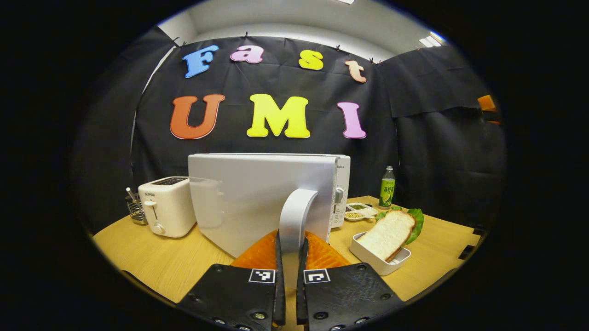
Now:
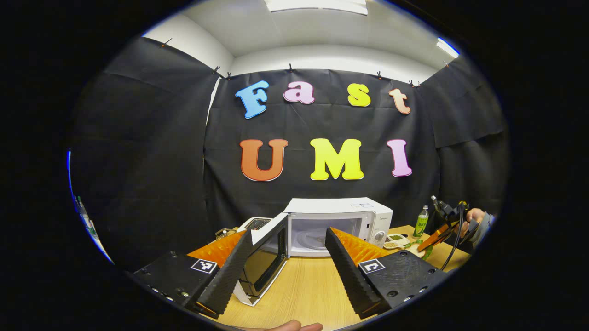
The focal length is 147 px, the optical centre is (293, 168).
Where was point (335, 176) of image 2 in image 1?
[276, 133]
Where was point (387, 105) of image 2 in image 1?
[341, 72]
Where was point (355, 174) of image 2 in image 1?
[299, 131]
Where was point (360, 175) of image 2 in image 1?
[306, 134]
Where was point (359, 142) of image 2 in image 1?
[305, 100]
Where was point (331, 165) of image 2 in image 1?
[271, 121]
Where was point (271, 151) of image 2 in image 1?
[205, 106]
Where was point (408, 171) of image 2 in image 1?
[362, 134]
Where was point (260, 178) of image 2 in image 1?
[189, 136]
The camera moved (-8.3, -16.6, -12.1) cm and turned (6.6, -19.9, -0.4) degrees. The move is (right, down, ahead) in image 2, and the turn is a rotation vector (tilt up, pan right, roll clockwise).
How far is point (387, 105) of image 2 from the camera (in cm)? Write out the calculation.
Match in image 1: (341, 72)
Lens distortion: too large to triangulate
Estimated depth ≈ 83.9 cm
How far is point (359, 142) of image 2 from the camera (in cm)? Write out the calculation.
Match in image 1: (305, 100)
Lens distortion: too large to triangulate
Estimated depth ≈ 87.6 cm
